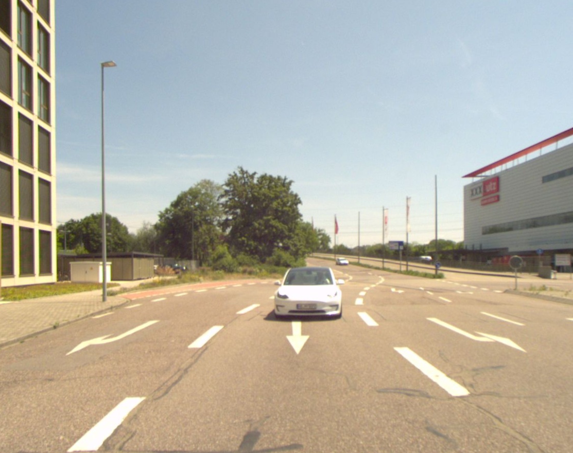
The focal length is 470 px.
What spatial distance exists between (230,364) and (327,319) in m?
6.01

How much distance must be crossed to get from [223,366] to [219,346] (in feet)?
6.07

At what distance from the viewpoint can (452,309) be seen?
16.3 meters

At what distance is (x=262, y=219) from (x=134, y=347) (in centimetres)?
5211

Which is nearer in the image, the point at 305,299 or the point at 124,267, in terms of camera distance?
the point at 305,299

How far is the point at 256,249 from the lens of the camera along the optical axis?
59.4 metres

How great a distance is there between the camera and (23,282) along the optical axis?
1085 inches

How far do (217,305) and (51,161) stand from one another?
21433mm

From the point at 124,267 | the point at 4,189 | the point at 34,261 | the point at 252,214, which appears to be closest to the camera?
the point at 4,189

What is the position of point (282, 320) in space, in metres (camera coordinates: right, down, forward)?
(-0.19, 2.74, 13.29)

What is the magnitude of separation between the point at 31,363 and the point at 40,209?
25528mm

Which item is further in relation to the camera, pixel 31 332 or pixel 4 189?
pixel 4 189

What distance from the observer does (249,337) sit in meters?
10.4

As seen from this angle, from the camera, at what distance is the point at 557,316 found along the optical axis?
45.9ft

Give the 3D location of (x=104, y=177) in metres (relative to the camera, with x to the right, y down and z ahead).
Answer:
(-7.79, -2.03, 19.51)

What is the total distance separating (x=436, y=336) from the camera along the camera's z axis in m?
10.2

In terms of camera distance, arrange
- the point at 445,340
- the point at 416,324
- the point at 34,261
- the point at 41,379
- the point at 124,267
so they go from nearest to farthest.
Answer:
the point at 41,379
the point at 445,340
the point at 416,324
the point at 34,261
the point at 124,267

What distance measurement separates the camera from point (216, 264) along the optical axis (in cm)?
5605

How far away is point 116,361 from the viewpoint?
801 centimetres

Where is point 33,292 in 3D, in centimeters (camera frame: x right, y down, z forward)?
(-1339, 348, 2347)

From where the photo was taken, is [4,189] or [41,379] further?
[4,189]

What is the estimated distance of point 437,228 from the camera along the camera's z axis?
5380 centimetres

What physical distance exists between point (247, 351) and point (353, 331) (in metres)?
3.28
